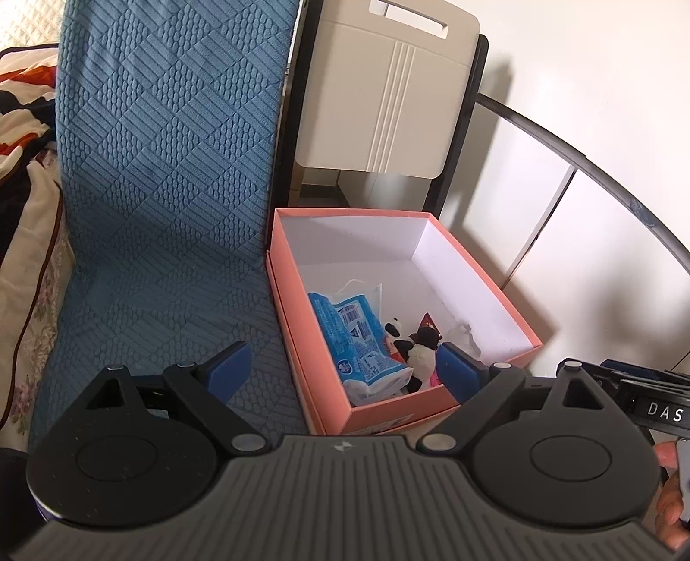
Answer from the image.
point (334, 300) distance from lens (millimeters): 536
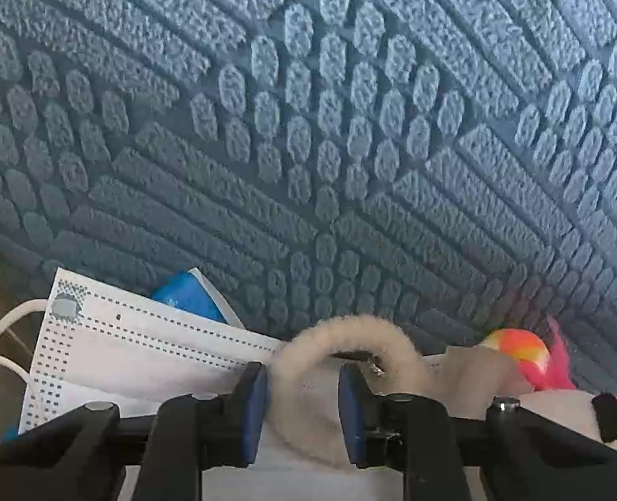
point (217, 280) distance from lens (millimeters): 148
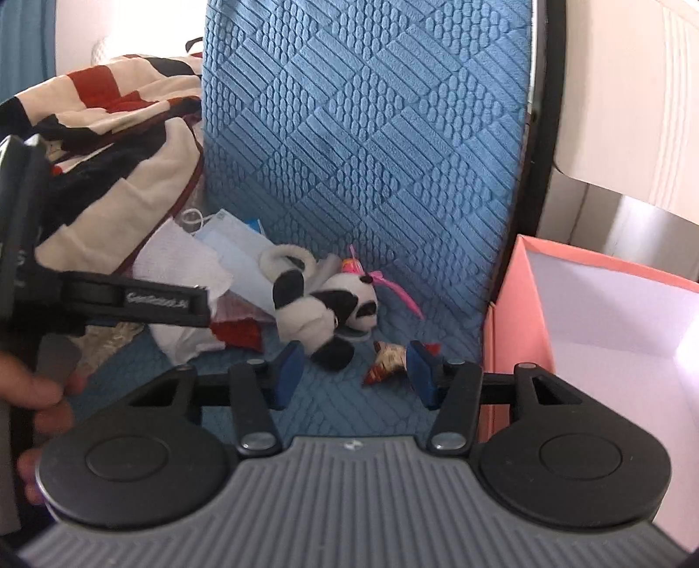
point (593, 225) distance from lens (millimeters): 910
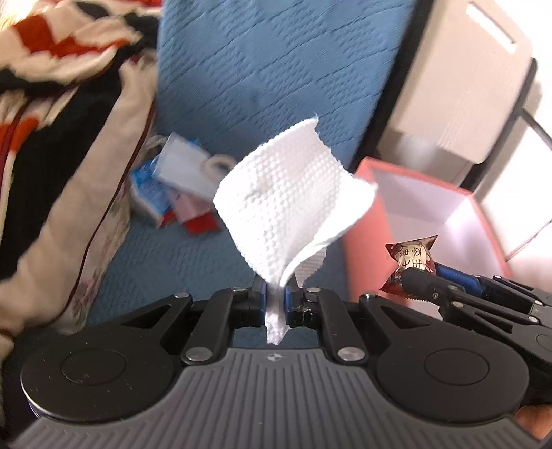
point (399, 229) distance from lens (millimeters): 494
